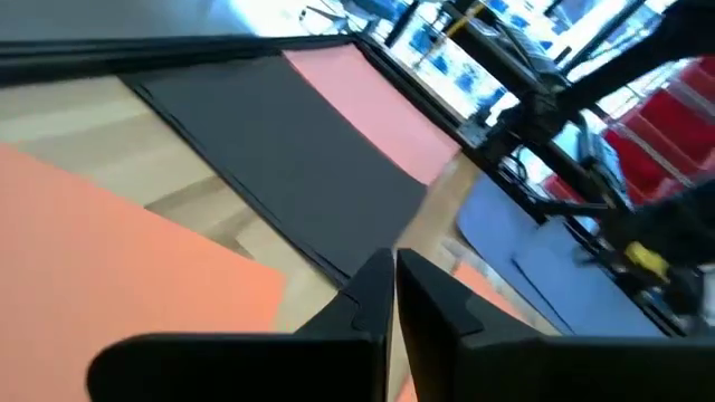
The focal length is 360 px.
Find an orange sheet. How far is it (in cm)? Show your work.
Position in the image: (398, 128)
Opposite edges: (317, 50), (442, 170)
Size in the image = sqrt((442 - 317)^2 + (170 - 50)^2) = 173 px
Actual size: about 30.3 cm
Depth = focal length * actual size / size in the image = 360 * 30.3 / 173 = 63.1 cm
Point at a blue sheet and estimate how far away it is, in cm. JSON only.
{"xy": [597, 308], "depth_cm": 61.7}
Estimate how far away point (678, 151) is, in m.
2.518
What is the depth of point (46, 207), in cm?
24.4
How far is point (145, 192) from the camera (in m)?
0.291
